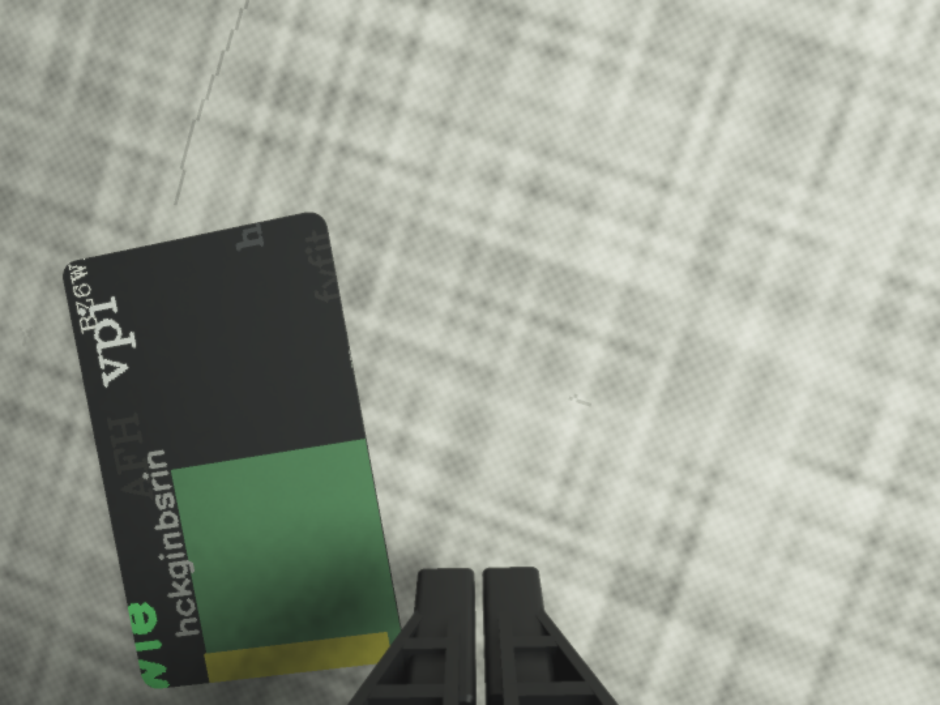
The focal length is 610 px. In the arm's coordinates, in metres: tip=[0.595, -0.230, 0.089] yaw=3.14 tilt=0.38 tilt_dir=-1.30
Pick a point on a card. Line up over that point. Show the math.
Card: at (234, 453)
Going straight down, the gripper lands at: (490, 534)
Error right in the picture ≈ -0.049 m
Error up in the picture ≈ 0.015 m
Picture right, in the arm's axes = (cos(yaw), sin(yaw)) = (cos(3.14), sin(3.14)) = (-1.000, 0.002)
Picture up, in the arm's axes = (-sin(yaw), cos(yaw)) = (-0.002, -1.000)
Move = error right * picture right + error up * picture up = -0.049 * (-1.000, 0.002) + 0.015 * (-0.002, -1.000) = (0.049, -0.015) m
New position = tip + move = (0.595, -0.230) + (0.049, -0.015) = (0.644, -0.245) m
Length of the move = sqrt(0.049^2 + (-0.015)^2) = 0.051 m
Lined up before the move (within 0.02 m)? 0.051 >= 0.02, so no
